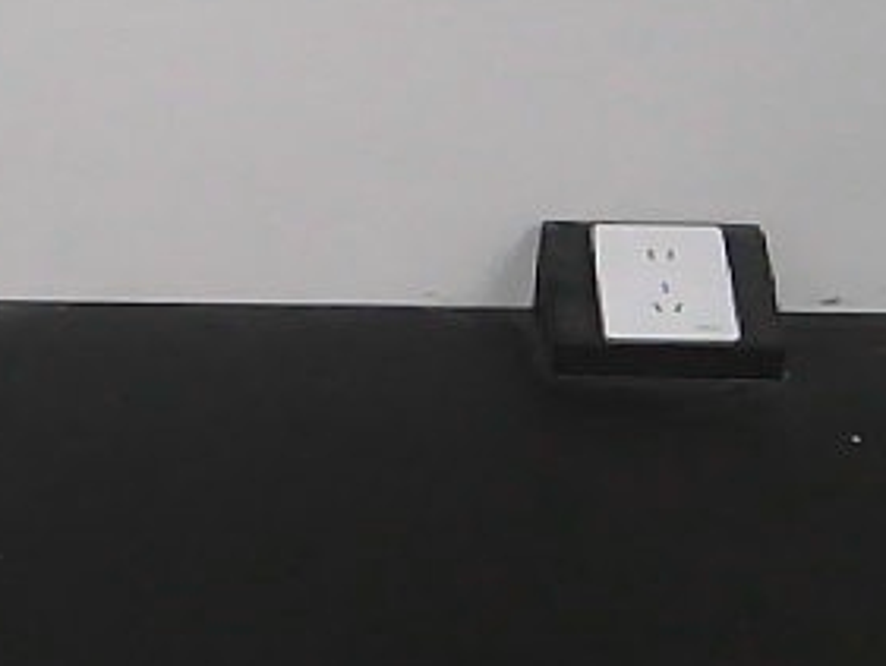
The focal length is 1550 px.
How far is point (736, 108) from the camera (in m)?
1.01
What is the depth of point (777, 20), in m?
1.00
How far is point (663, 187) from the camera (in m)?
1.04
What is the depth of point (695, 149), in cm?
103.0
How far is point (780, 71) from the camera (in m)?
1.01
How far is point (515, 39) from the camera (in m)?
1.00
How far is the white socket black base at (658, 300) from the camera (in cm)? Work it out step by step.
Actual size: about 10.4 cm
Opposite edges: (658, 222), (658, 377)
Size in pixels = 377 - 222 = 155 px
Distance = focal length * actual size / size in pixels = 1550 * 10.4 / 155 = 104.0 cm
